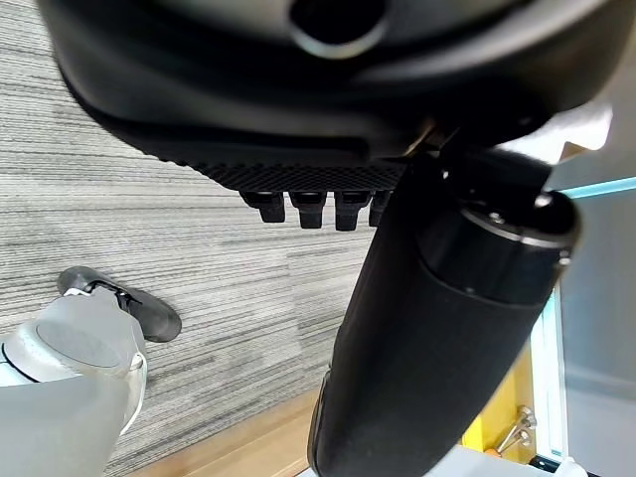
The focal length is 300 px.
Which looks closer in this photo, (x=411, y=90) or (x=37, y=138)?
(x=411, y=90)

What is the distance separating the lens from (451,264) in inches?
2.25

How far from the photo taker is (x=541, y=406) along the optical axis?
972 millimetres

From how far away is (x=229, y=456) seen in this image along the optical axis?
1.657 feet

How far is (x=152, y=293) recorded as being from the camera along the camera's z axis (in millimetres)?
517

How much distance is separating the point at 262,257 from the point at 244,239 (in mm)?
54

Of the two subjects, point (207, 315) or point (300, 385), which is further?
point (300, 385)

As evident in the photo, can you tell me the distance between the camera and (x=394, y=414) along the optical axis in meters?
0.075

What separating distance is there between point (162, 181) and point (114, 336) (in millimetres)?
346

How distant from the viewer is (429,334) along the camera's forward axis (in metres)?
0.064

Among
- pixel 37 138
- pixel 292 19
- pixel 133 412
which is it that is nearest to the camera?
pixel 292 19

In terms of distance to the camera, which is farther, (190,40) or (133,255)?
(133,255)

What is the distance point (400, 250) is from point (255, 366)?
63.1 centimetres

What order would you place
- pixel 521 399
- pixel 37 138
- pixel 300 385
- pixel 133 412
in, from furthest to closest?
1. pixel 521 399
2. pixel 300 385
3. pixel 37 138
4. pixel 133 412

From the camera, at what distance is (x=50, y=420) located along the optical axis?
160mm

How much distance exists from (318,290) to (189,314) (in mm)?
285

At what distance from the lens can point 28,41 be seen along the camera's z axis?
16.86 inches

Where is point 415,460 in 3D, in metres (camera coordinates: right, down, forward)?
(0.022, 0.057, 0.082)

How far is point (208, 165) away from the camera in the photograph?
0.074 m

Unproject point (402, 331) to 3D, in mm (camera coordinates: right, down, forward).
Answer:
(15, 18, 66)

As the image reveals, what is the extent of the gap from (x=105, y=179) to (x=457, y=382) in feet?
1.949

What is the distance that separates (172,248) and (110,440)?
1.274 feet

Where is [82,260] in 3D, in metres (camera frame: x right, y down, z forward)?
(-0.393, 0.016, 0.465)
